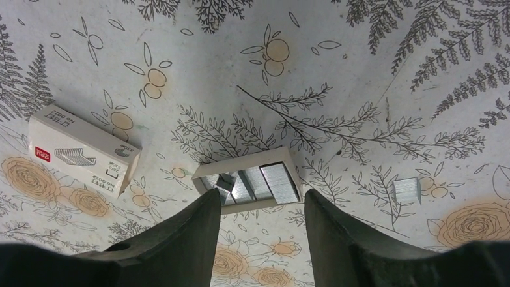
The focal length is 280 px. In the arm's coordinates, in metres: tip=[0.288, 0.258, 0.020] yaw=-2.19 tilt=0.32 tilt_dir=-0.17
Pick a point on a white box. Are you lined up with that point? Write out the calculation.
White box: pixel (71, 146)
Spot straight below the gripper: (262, 190)
Error right in the picture: about -0.104 m
Error up in the picture: about 0.022 m
Picture right, in the arm's axes = (cos(yaw), sin(yaw)) = (cos(-2.19), sin(-2.19)) = (-0.580, -0.814)
Picture up, in the arm's axes = (-sin(yaw), cos(yaw)) = (0.814, -0.580)
Move = error right * picture right + error up * picture up = -0.104 * (-0.580, -0.814) + 0.022 * (0.814, -0.580) = (0.078, 0.072) m
Goal = tip + move = (0.288, 0.258) + (0.078, 0.072) = (0.366, 0.330) m
Distance to move = sqrt(0.078^2 + 0.072^2) = 0.106 m
Lined up (within 0.02 m)? 0.106 >= 0.02, so no
